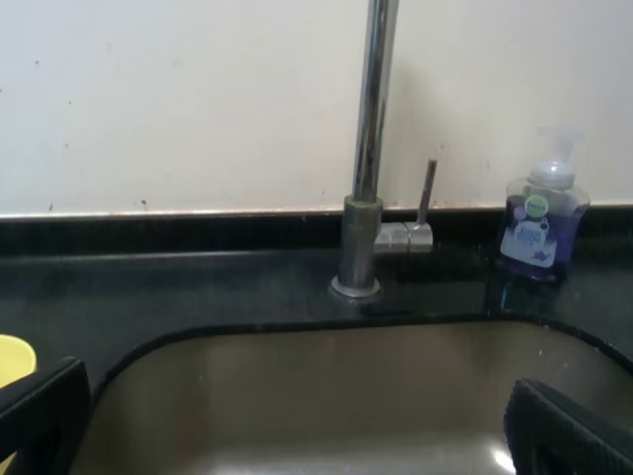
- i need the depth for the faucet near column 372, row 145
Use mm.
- 386 millimetres.
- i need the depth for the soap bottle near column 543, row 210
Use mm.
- 464 millimetres.
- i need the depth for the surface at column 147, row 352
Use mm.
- 341 millimetres.
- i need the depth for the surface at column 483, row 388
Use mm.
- 441 millimetres.
